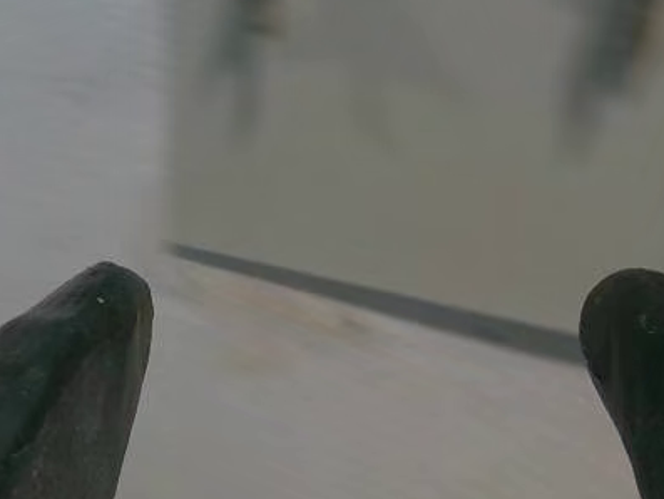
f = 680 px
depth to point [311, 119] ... 23.4cm
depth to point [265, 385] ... 27.3cm
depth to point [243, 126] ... 24.7cm
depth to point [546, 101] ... 20.0cm
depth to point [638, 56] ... 18.7cm
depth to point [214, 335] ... 27.7cm
